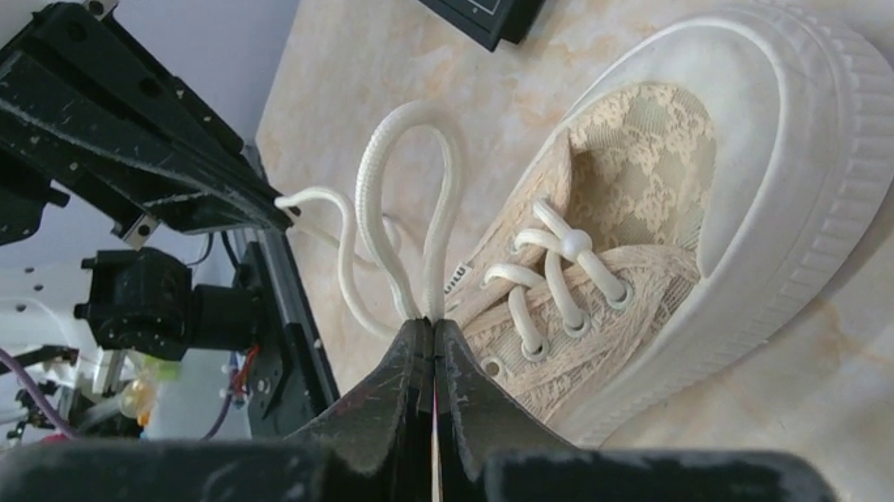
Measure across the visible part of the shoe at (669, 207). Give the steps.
Physical size ~ 9.6 cm
Endpoints: (594, 84), (754, 346)
Size in the image = sqrt((754 - 594)**2 + (346 - 84)**2) = 307 px
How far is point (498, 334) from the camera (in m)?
0.19
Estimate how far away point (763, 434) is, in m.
0.17
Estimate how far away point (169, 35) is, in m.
0.66
